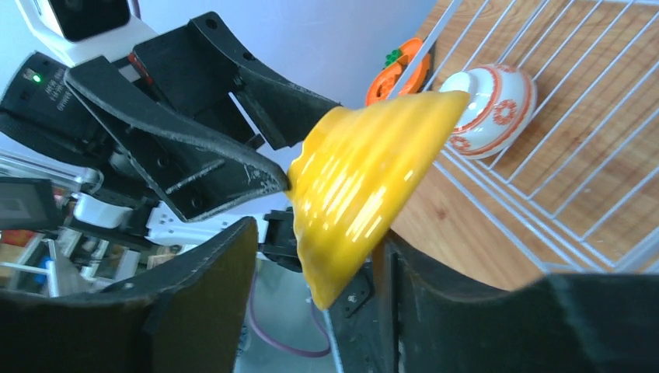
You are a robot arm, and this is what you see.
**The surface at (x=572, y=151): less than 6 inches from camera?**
no

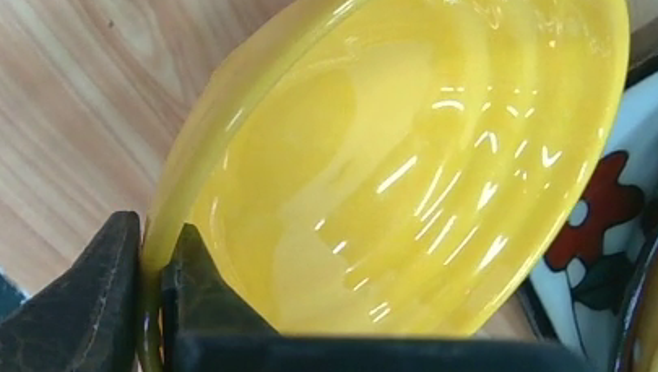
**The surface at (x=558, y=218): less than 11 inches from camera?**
yes

